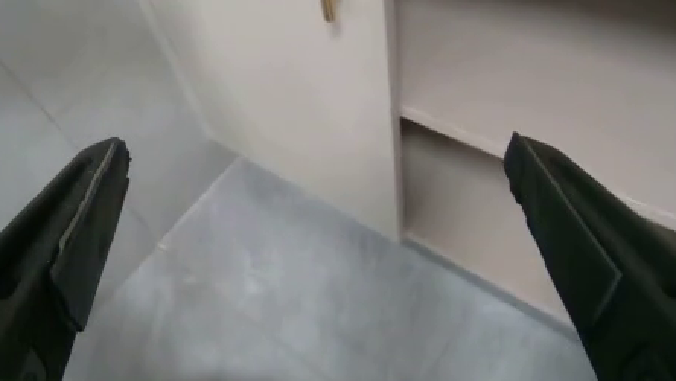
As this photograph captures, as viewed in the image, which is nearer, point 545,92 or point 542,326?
point 545,92

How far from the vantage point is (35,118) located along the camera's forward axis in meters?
0.652

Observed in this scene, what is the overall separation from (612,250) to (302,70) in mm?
517

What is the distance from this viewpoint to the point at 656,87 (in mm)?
531

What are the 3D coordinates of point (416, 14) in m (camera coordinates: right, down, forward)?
(0.098, -0.223, 0.634)

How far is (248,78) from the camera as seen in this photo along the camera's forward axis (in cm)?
66.8

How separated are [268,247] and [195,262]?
0.501 ft

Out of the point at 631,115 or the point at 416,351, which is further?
the point at 416,351

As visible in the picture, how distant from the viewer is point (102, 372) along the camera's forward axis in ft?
2.984

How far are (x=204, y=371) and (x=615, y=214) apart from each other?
0.880m

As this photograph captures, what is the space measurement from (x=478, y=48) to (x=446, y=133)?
0.398 ft

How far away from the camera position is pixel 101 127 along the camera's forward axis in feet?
2.445

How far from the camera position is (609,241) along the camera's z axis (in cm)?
9.5

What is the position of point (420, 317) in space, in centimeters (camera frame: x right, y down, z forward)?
(13.3, 20.7, 85.1)

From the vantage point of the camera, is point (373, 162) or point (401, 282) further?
point (401, 282)

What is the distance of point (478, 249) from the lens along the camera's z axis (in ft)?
2.425

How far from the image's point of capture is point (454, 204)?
77.7 cm

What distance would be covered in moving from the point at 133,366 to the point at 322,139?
0.576 meters

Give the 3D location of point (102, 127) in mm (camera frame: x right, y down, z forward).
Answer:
(-371, -99, 747)

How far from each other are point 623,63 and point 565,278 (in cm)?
53.5

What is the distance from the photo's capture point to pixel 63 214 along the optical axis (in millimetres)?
91
